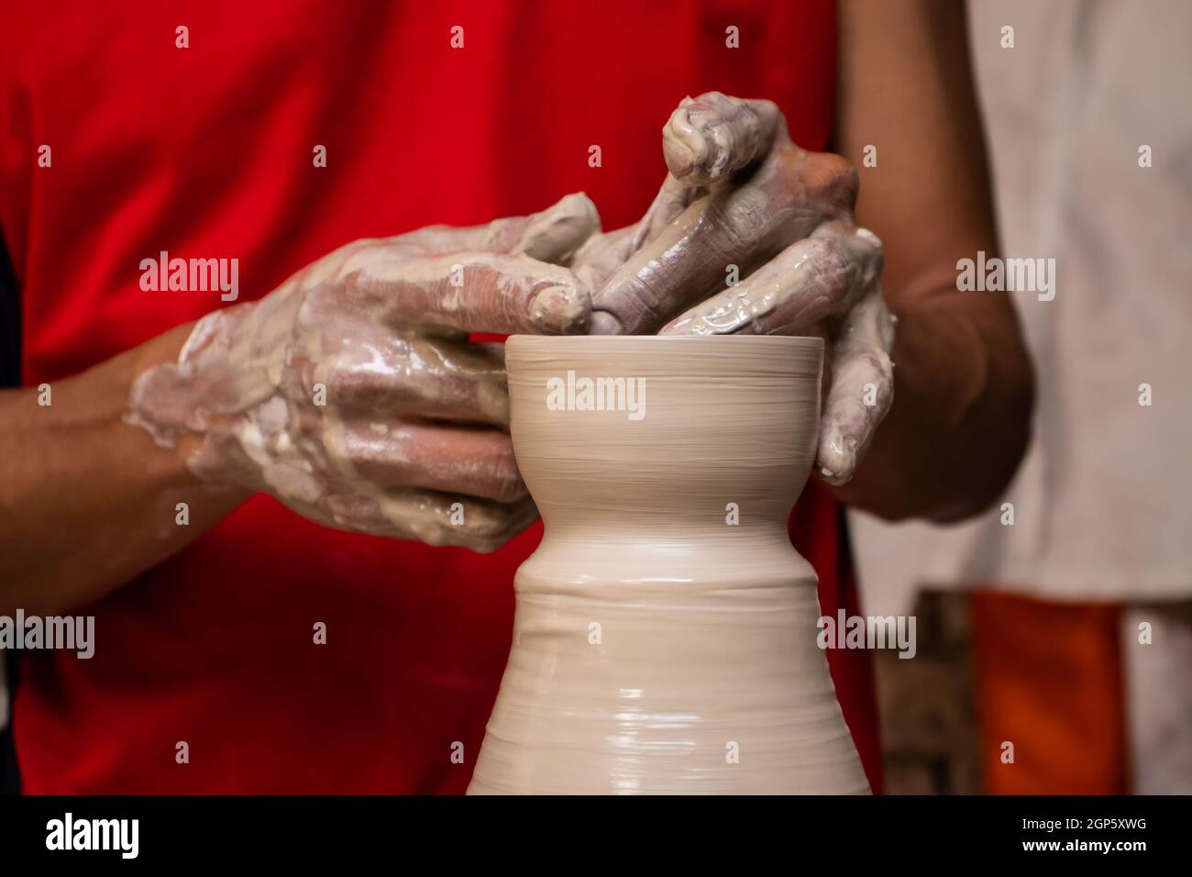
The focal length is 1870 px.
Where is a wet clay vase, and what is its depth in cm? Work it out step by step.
Position in the image: (666, 575)
Opposite edges: (662, 339), (668, 790)
Apparent span = sqrt((668 - 662)**2 + (790 - 339)**2) = 451 px
True span ~ 17.9 cm
Distance from the camera = focal length * true span / apparent span = 1870 * 17.9 / 451 = 74.2 cm
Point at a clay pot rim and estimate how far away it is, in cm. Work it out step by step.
Position in the image: (656, 340)
Opposite edges: (505, 342), (822, 340)
Apparent span = sqrt((822 - 505)**2 + (342 - 340)**2) = 317 px
True span ~ 12.6 cm
Distance from the camera = focal length * true span / apparent span = 1870 * 12.6 / 317 = 74.3 cm
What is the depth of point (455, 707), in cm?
96.3
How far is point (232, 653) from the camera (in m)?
0.96
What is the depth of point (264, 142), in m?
0.98
